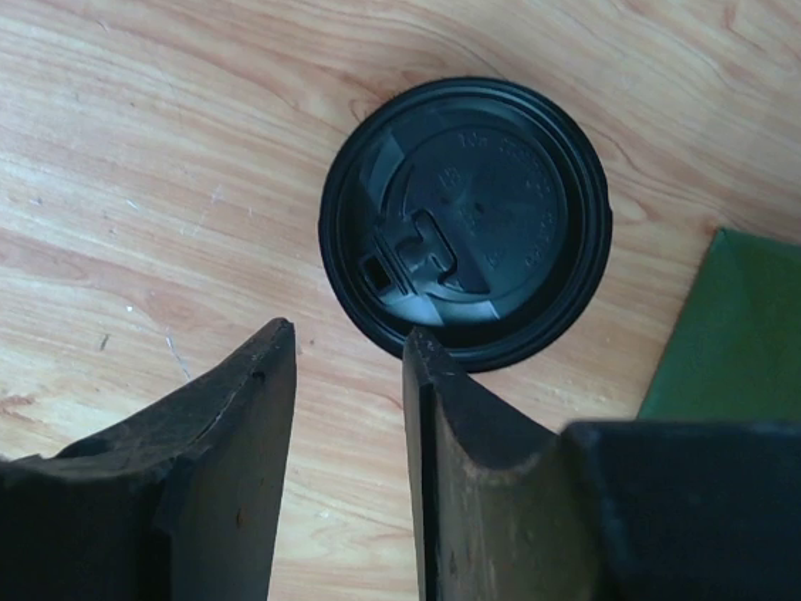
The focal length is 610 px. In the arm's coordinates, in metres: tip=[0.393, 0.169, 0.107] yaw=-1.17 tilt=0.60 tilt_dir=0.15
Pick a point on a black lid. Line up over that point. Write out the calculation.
Black lid: at (467, 210)
Where the gripper would land: (328, 272)
Gap right in the picture: about 0.047 m
Gap up in the picture: about 0.018 m
Picture right, in the arm's axes = (cos(yaw), sin(yaw)) = (cos(-1.17), sin(-1.17)) = (0.390, -0.921)
Picture up, in the arm's axes = (-sin(yaw), cos(yaw)) = (0.921, 0.390)
Move = gap right * picture right + gap up * picture up = 0.047 * (0.390, -0.921) + 0.018 * (0.921, 0.390) = (0.035, -0.036) m
New position = tip + move = (0.393, 0.169) + (0.035, -0.036) = (0.428, 0.133) m
Length of the move = sqrt(0.035^2 + (-0.036)^2) = 0.050 m
Lined up already (within 0.02 m)? 0.050 >= 0.02, so no
